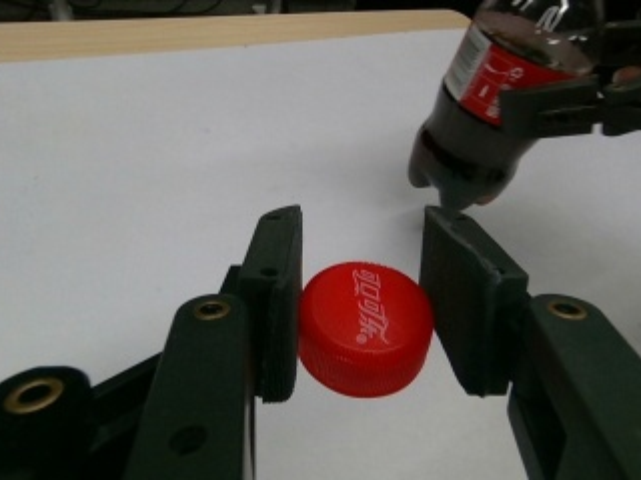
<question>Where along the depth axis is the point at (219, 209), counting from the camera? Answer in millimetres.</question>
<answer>Approximately 276 mm</answer>
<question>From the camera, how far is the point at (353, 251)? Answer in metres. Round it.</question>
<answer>Approximately 0.28 m</answer>
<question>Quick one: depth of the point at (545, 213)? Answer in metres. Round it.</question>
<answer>Approximately 0.35 m</answer>
